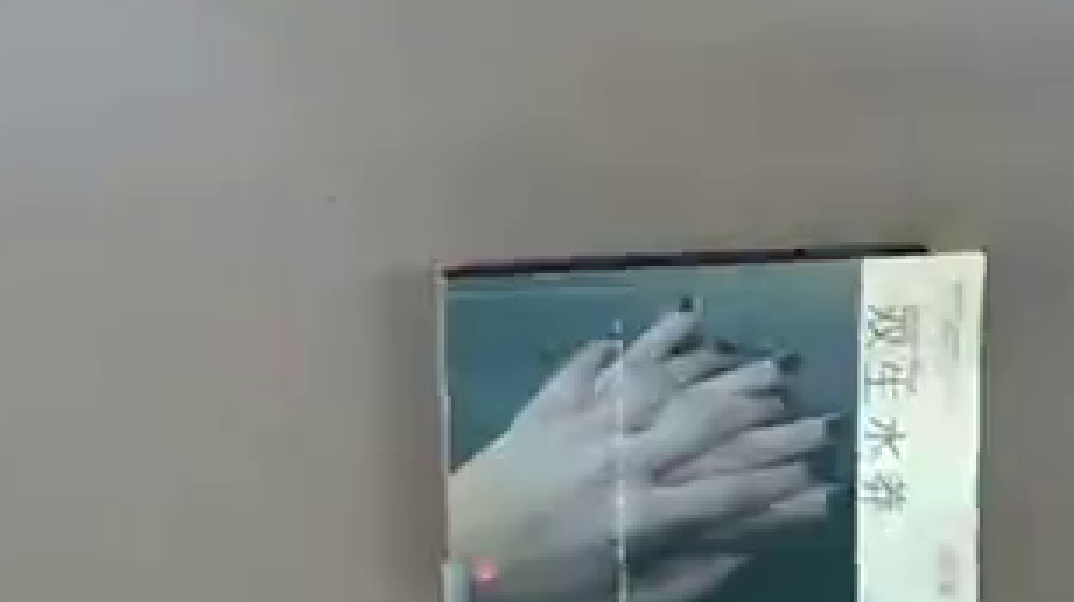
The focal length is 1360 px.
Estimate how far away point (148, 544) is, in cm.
54.0
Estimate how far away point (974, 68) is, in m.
0.525
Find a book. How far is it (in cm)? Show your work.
Position in the image: (715, 456)
Edge pixels: (446, 478), (978, 457)
Size in the image = sqrt((978 - 446)**2 + (478 - 457)**2) = 532 px
Physical size ~ 21.0 cm
Distance = focal length * physical size / size in the image = 1360 * 21.0 / 532 = 53.7 cm
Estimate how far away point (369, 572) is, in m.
0.550
